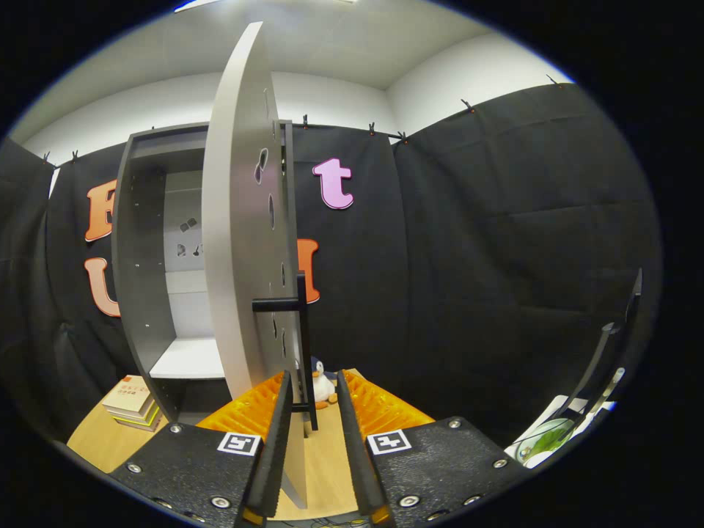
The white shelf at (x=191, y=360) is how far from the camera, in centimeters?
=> Roughly 42.3 centimeters from the viewpoint.
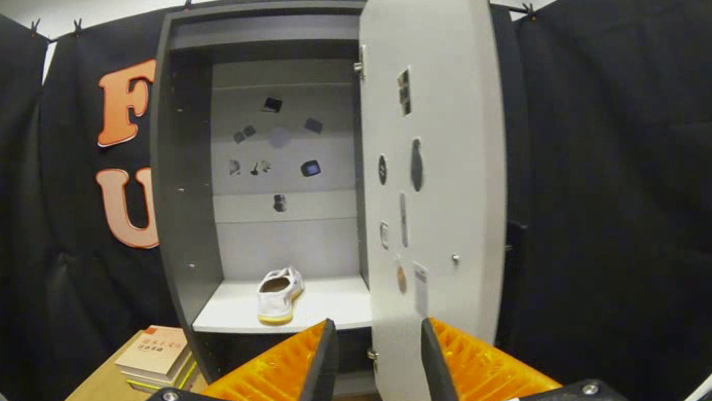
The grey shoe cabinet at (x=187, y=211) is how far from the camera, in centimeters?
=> Roughly 58.0 centimeters from the viewpoint.
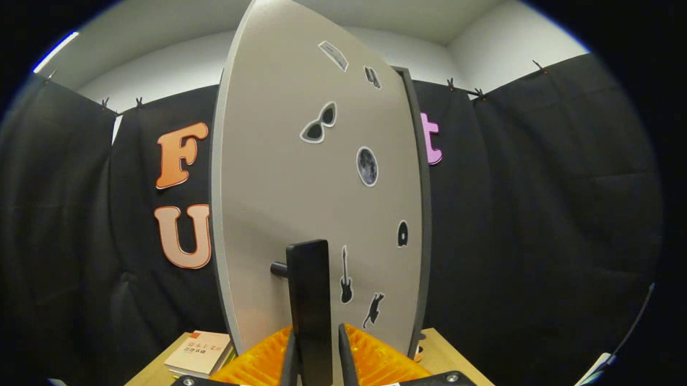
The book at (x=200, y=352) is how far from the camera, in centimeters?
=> Roughly 43.9 centimeters from the viewpoint.
